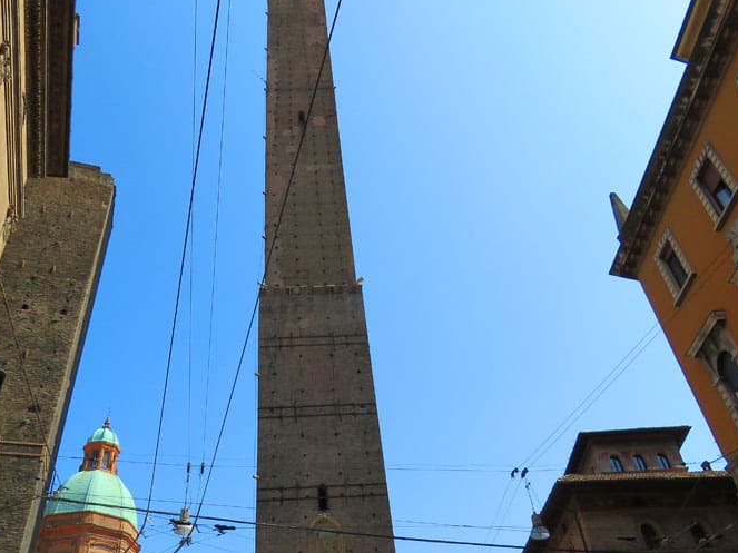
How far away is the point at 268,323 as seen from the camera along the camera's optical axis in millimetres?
24978

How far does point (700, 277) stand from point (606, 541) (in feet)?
25.4

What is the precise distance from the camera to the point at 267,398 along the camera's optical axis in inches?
904

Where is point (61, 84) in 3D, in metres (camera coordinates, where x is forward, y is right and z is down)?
(13.34, -5.86, -3.67)

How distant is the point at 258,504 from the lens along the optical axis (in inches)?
807

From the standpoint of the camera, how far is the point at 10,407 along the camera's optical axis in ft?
63.9

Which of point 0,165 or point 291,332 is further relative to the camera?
point 291,332

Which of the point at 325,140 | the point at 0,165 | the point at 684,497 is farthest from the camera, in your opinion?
the point at 325,140

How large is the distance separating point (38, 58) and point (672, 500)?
17.3m

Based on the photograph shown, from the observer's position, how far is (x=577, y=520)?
1769cm

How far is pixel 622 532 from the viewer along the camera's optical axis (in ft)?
57.1

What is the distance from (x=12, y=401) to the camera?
1964cm

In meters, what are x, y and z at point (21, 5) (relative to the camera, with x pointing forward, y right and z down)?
(11.34, -5.63, -4.40)

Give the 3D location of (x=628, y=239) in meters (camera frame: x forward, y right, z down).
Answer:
(14.79, 5.26, -0.74)

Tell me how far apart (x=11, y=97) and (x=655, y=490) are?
54.7 feet

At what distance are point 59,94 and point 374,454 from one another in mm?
13669

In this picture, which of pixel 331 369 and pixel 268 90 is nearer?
pixel 331 369

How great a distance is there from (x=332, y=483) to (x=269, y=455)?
2125 millimetres

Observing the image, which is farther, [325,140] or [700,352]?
[325,140]

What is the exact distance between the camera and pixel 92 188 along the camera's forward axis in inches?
1074

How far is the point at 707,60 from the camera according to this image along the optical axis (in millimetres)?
12062

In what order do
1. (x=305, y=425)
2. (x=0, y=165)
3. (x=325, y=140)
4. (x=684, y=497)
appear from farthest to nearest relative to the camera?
(x=325, y=140) → (x=305, y=425) → (x=684, y=497) → (x=0, y=165)

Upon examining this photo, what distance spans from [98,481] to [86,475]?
2.76ft
